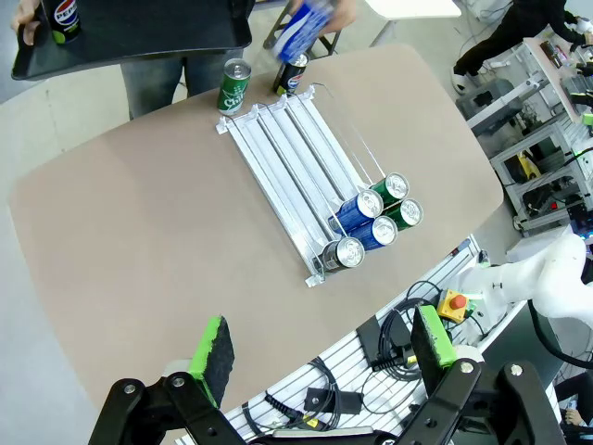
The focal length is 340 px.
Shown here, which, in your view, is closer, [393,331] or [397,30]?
[393,331]

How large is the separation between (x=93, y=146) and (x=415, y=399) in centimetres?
102.0

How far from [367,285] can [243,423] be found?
0.426 meters

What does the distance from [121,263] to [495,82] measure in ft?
8.218

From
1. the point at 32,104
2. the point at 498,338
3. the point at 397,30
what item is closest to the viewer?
the point at 498,338

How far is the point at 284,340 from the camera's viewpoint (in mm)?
617

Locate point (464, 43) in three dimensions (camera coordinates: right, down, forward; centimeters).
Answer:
(166.1, -181.2, 267.3)

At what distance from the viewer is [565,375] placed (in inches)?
78.40

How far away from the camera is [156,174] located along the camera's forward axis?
61.1 cm

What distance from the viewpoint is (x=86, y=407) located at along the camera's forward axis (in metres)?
1.120

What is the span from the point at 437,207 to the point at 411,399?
535mm

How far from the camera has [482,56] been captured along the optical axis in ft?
6.822

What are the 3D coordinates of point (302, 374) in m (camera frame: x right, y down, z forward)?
(0.015, 0.352, 0.752)

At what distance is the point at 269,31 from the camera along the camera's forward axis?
6.243 ft

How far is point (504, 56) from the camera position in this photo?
297.9cm

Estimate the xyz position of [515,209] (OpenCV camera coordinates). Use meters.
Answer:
(1.629, -0.132, 2.125)

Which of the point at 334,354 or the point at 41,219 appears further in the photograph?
the point at 334,354

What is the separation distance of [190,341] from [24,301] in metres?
1.185

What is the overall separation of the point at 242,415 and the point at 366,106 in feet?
2.650

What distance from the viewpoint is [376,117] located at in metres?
0.809

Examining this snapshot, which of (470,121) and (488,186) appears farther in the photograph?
(470,121)

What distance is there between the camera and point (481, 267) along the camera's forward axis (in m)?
0.936

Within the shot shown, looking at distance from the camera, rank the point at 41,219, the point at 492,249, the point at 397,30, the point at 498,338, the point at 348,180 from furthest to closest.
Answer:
the point at 397,30 → the point at 492,249 → the point at 498,338 → the point at 348,180 → the point at 41,219
